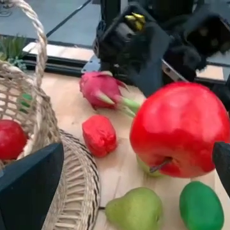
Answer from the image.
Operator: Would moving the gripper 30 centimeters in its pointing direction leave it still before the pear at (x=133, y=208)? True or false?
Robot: false
